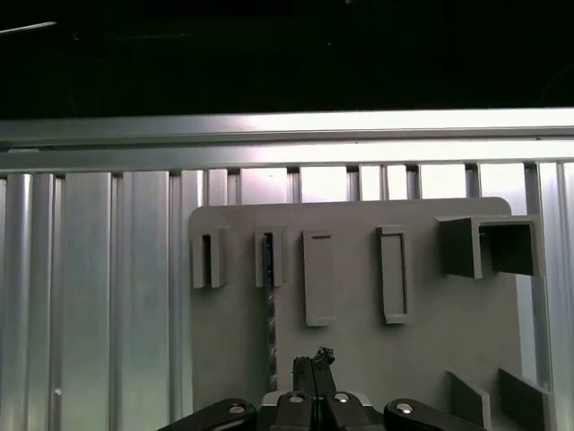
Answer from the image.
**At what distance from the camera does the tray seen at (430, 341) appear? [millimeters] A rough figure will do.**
About 223 millimetres.

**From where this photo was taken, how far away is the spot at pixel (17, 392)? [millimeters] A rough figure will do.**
232 millimetres.

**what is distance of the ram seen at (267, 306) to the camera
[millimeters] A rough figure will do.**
The depth is 225 millimetres.

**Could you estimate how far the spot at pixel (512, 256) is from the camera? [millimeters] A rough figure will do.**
207 millimetres.

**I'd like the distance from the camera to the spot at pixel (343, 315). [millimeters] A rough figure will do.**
Its depth is about 225 millimetres.

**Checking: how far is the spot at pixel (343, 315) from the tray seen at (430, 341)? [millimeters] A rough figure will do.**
My estimate is 57 millimetres.

